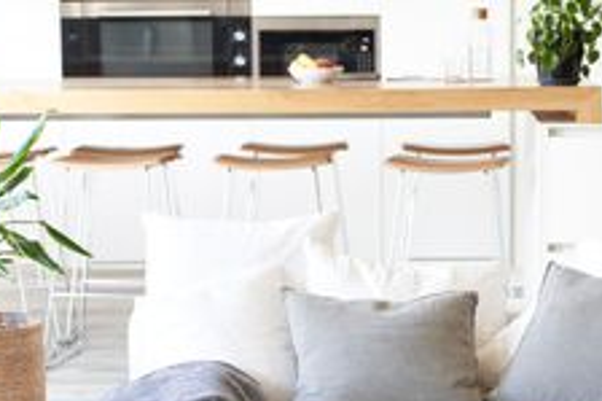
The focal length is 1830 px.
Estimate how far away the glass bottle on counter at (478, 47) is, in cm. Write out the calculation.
Opposite edges: (479, 5), (479, 80)
True span ≈ 35.6 cm
Apparent span = 80 - 5 = 75 px
Distance from the camera = focal length * true span / apparent span = 1830 * 35.6 / 75 = 868.6 cm
